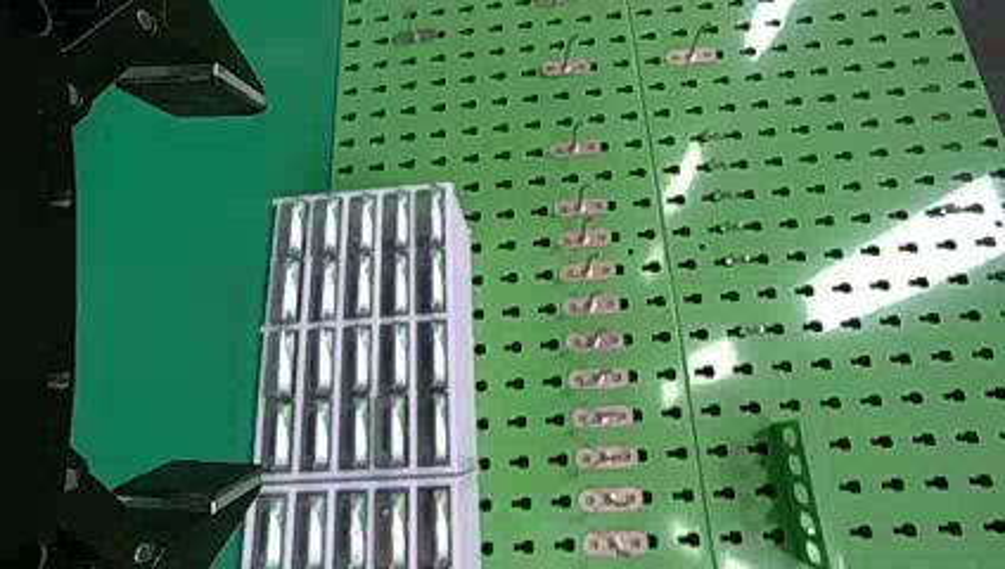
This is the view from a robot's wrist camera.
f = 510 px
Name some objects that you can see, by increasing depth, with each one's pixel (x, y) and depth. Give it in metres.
- white drawer organizer: [404, 522], 0.496 m
- white drawer organizer: [368, 366], 0.551 m
- green metal bracket: [790, 463], 0.593 m
- metal pegboard hook: [598, 302], 0.704 m
- green pegboard: [700, 228], 0.724 m
- metal pegboard hook: [584, 235], 0.736 m
- metal pegboard hook: [581, 205], 0.752 m
- metal pegboard hook: [574, 145], 0.781 m
- metal pegboard hook: [695, 53], 0.811 m
- metal pegboard hook: [567, 65], 0.823 m
- metal pegboard hook: [411, 34], 0.874 m

